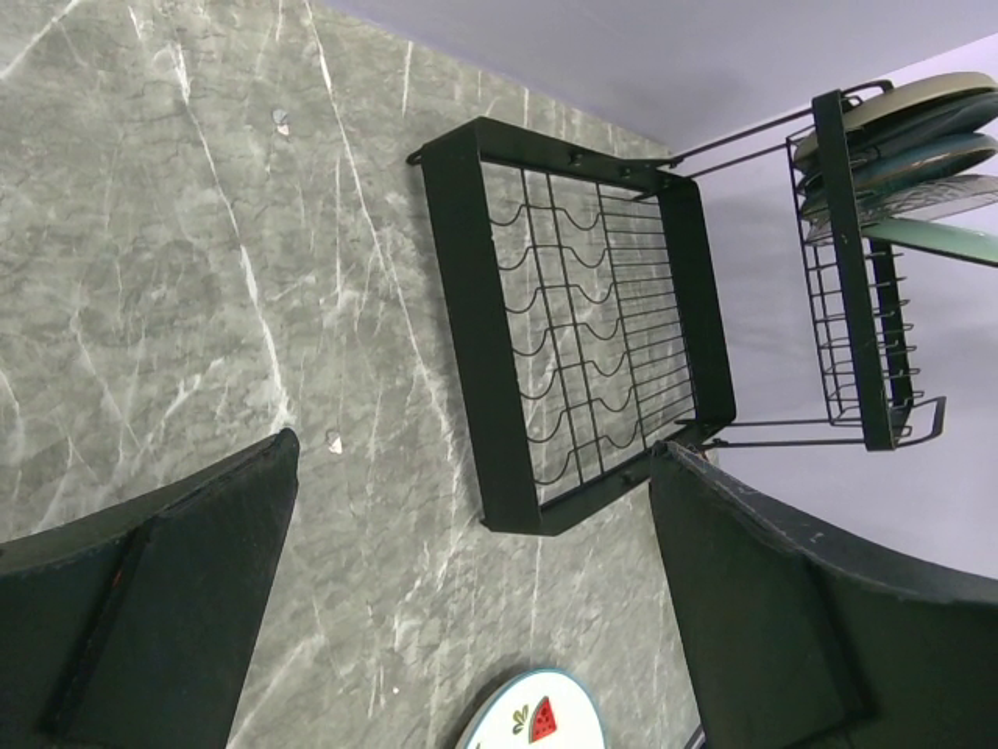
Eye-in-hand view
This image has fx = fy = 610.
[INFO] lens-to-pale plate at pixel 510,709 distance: 44.7 cm
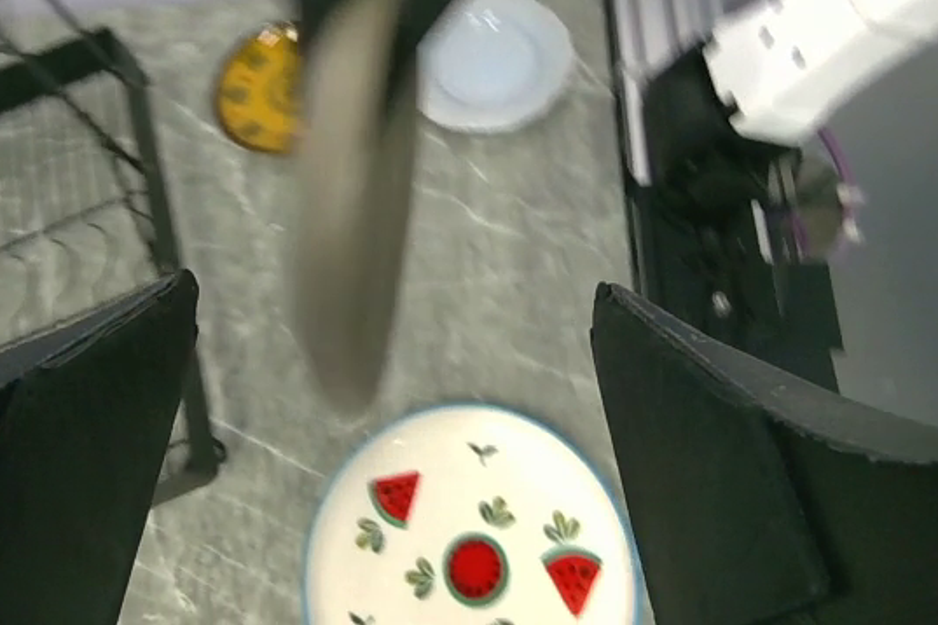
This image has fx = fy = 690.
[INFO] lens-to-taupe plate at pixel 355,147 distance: 15.7 cm
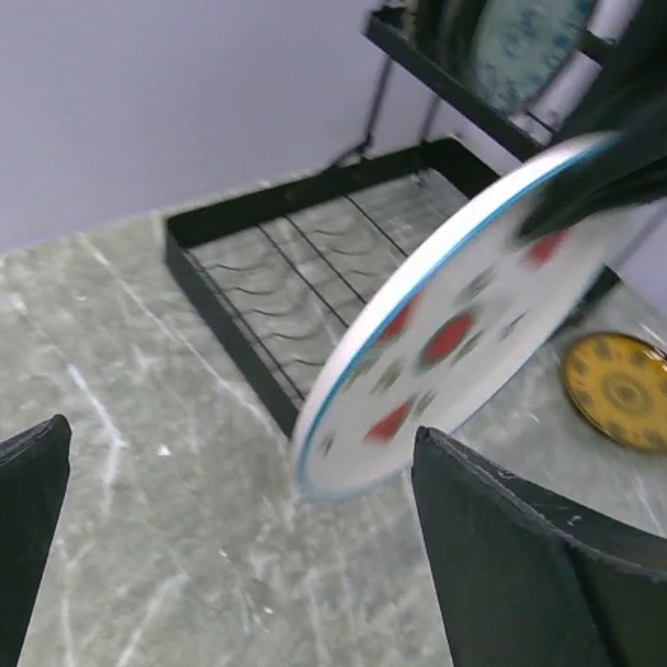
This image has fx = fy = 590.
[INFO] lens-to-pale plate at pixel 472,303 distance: 27.9 cm
